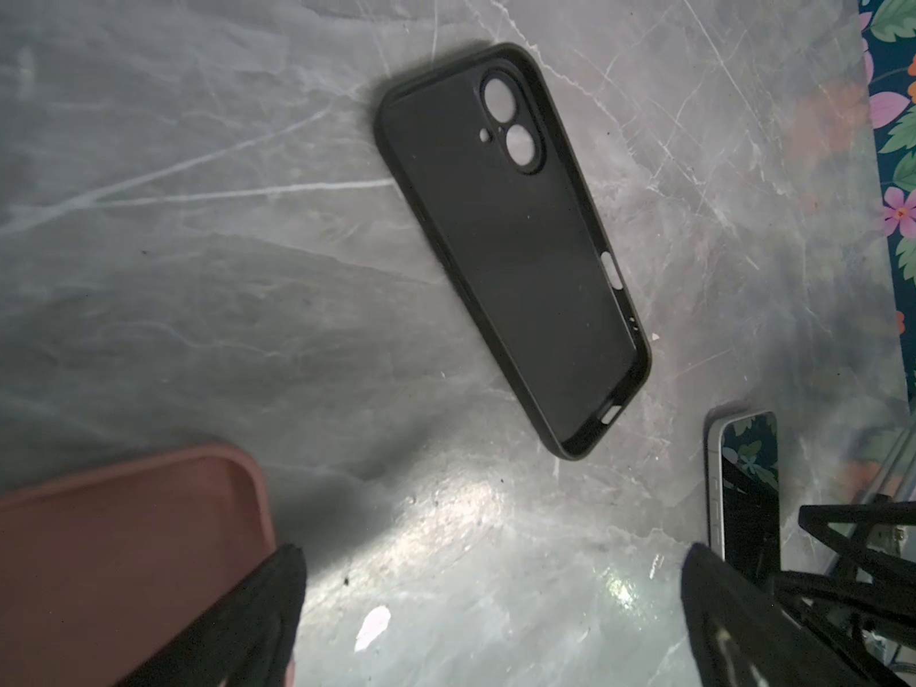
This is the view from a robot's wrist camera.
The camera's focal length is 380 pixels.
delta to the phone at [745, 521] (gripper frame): 15.7 cm to the right; 10.9 cm down; 10.3 cm forward
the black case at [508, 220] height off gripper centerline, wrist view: 6.0 cm up
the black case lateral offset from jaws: 0.7 cm to the right
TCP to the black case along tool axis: 10.3 cm
